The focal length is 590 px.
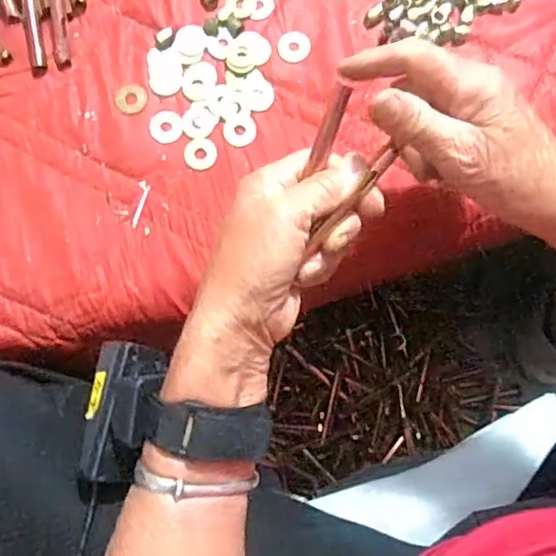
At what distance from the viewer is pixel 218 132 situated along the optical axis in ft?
1.301

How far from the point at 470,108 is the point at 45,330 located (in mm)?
289

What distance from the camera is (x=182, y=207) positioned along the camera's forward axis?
1.287 feet

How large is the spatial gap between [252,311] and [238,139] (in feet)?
0.506

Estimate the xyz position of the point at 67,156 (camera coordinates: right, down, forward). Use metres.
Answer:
(-0.141, -0.082, 0.395)

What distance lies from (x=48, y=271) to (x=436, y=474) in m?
0.346

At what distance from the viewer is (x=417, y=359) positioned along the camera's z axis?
2.456 feet

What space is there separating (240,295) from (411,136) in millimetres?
117

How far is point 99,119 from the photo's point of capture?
39.8cm

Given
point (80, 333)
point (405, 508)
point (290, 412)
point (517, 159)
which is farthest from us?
point (290, 412)

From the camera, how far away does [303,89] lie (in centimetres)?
40.1

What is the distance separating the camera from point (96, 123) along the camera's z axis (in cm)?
39.7

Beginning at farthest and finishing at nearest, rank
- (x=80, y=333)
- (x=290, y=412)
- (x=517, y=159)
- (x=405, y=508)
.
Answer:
(x=290, y=412), (x=405, y=508), (x=80, y=333), (x=517, y=159)

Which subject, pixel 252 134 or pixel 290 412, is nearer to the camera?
pixel 252 134

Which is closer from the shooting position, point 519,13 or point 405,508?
point 519,13

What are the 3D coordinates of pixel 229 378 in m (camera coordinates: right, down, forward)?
(-0.023, 0.049, 0.292)

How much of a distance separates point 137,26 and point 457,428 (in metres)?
0.605

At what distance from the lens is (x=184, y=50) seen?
403mm

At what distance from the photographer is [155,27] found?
1.338ft

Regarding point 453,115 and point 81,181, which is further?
point 81,181

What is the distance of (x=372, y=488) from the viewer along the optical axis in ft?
1.593

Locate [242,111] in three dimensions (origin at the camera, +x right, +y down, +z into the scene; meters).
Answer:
(-0.024, -0.115, 0.399)

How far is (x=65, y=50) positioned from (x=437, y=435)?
0.610 metres
